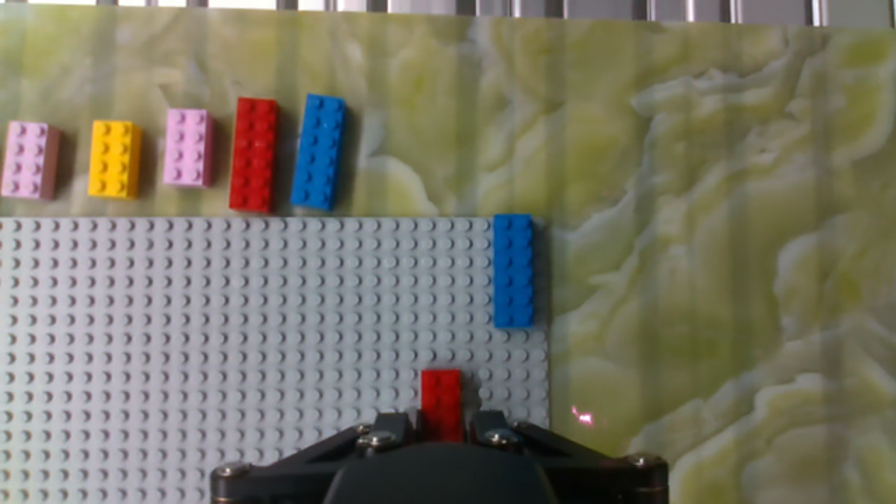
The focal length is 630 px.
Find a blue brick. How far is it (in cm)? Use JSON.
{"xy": [514, 270], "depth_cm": 26.4}
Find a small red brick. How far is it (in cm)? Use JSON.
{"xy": [443, 392], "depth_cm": 25.8}
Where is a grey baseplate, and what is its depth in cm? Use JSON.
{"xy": [209, 350], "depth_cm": 26.6}
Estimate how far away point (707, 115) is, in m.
0.283
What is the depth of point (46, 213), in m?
0.272
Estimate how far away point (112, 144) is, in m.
0.265
